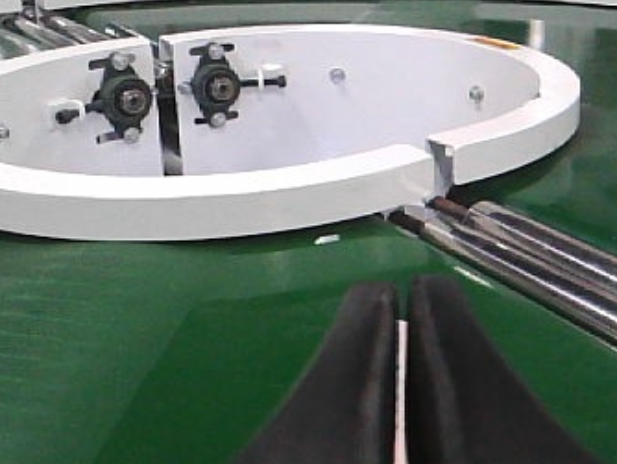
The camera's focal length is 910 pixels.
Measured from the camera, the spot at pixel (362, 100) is 116 cm away.
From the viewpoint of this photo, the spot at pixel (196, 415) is 46 cm away.
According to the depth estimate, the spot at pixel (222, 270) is 60 cm from the camera.
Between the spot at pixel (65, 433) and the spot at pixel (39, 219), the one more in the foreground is the spot at pixel (65, 433).
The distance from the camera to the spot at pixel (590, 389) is 46 cm.
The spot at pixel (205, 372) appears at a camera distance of 50 cm.
